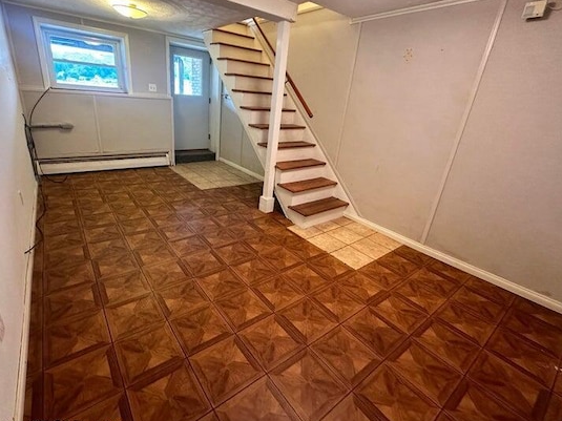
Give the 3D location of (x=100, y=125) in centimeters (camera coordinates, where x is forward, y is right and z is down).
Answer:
(371, -268, -126)

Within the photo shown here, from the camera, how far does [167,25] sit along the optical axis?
3449 millimetres

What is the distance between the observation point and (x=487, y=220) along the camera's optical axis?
7.56ft

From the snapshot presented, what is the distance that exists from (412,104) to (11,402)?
3189 millimetres

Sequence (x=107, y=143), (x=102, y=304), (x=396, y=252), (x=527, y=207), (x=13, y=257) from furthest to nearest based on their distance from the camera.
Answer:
(x=107, y=143)
(x=396, y=252)
(x=527, y=207)
(x=102, y=304)
(x=13, y=257)

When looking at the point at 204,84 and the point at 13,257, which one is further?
the point at 204,84

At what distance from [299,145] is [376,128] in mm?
883

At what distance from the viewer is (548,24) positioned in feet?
5.94

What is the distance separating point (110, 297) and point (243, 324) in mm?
878

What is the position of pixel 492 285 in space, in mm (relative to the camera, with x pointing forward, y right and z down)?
(2354, 1677, 589)

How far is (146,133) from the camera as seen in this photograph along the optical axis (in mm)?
4171

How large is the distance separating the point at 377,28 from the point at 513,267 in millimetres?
2376

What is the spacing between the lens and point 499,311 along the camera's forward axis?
81.3 inches

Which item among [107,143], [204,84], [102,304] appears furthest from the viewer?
[204,84]

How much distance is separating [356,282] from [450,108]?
5.32 feet

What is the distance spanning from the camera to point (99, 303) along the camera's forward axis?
63.9 inches

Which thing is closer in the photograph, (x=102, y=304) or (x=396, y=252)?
(x=102, y=304)

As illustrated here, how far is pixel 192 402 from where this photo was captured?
1211 millimetres

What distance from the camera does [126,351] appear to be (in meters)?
1.37

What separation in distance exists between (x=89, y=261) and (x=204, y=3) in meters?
2.59

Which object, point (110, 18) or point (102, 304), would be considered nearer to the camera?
point (102, 304)

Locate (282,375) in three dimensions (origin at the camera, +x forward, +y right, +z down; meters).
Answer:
(1.39, -0.01, 0.82)

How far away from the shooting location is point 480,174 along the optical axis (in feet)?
7.42
